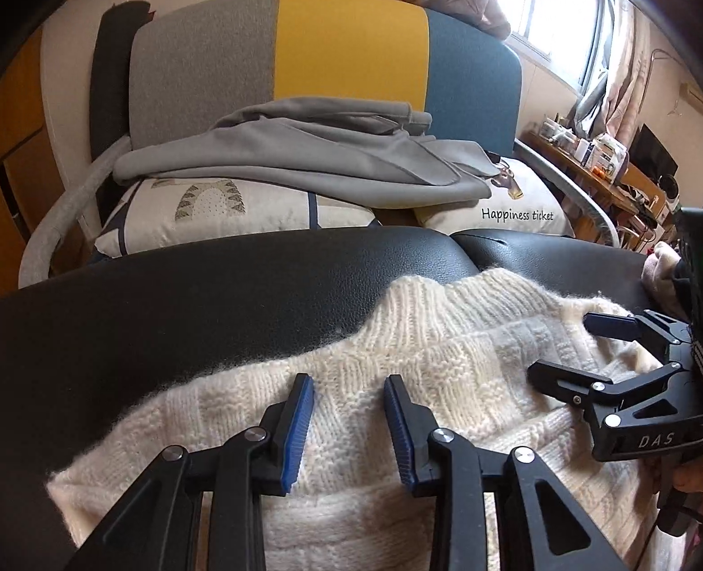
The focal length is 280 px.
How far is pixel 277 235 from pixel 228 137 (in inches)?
14.14

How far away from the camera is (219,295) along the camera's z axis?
16.2cm

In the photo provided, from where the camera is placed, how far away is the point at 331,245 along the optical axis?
0.669ft

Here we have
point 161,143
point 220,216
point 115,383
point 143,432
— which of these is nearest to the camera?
point 143,432

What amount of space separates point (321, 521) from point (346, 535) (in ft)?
0.035

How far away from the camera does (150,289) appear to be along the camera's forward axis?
0.157 m

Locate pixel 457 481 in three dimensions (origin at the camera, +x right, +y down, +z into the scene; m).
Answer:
(0.027, 0.048, 0.052)

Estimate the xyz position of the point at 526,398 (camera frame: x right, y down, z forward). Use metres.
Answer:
(0.090, 0.055, 0.111)

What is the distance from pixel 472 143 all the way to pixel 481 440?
26.46 inches

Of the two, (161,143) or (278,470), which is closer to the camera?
(278,470)

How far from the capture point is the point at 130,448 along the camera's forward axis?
74mm

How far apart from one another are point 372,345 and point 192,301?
0.118 metres

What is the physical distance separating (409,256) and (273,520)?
0.617ft

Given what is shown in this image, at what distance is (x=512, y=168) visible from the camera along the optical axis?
1.983 ft

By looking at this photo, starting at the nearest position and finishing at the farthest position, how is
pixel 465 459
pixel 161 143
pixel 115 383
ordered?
pixel 465 459, pixel 115 383, pixel 161 143

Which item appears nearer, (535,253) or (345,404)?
(345,404)

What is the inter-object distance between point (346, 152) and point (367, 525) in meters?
0.496

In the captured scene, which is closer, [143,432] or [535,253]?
[143,432]

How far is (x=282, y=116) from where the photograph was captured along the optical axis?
482mm

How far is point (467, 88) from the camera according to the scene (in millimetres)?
580

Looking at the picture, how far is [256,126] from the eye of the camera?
0.429m

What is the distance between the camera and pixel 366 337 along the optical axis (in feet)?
0.415

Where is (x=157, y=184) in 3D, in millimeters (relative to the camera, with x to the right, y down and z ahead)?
(-340, -187, 376)
